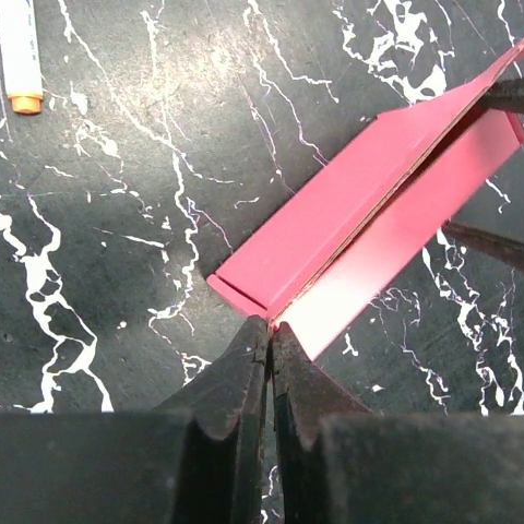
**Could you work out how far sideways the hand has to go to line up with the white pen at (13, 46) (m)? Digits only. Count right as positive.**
-0.100

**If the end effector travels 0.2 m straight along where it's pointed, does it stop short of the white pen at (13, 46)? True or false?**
False.

